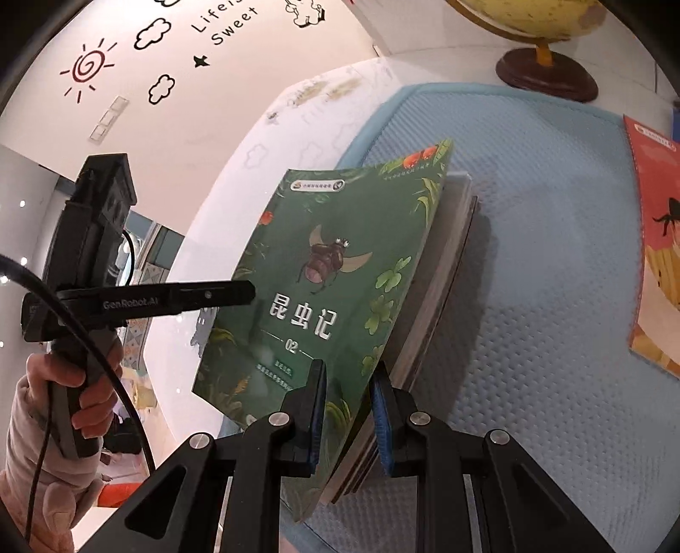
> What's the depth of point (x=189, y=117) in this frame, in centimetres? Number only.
96
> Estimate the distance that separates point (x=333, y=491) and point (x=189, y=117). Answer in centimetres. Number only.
157
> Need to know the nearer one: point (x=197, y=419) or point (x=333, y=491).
point (x=333, y=491)
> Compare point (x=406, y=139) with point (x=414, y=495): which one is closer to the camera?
point (x=414, y=495)
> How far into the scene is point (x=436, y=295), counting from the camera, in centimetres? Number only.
14
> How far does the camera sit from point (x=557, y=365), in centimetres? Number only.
11
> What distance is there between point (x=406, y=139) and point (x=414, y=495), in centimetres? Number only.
31
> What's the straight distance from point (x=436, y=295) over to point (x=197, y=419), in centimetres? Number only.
33
